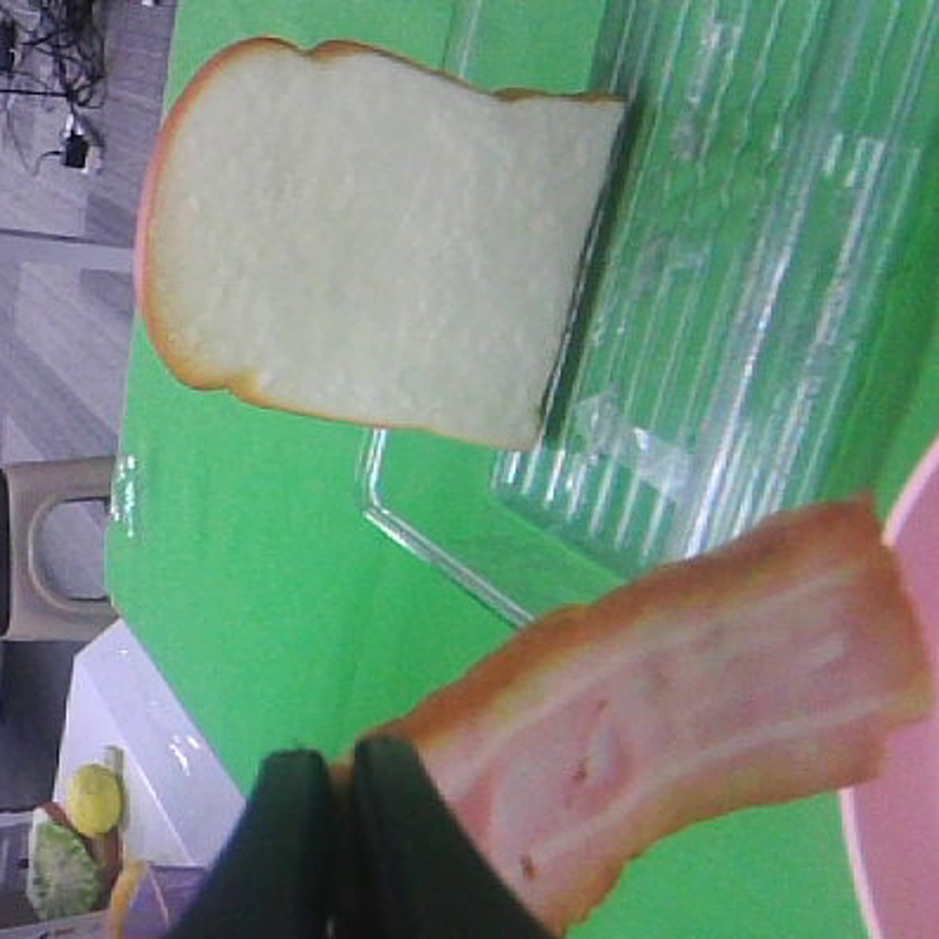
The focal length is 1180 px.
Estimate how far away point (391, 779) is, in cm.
10.7
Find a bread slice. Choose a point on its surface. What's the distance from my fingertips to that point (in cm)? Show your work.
Where the fingertips would meet: at (316, 829), depth ≈ 12.0 cm
Bread slice: at (367, 223), depth ≈ 32.7 cm
Forward = object depth - fingertip depth = 32.7 - 12.0 = 20.7 cm
Right of the fingertips ≈ 1.4 cm
Down from the fingertips ≈ -11.4 cm
Straight-line distance = √(forward² + right² + down²) = √(20.7² + 1.4² + (-11.4)²) = 23.7 cm
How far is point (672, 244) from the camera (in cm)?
33.0
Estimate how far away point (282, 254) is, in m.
0.322
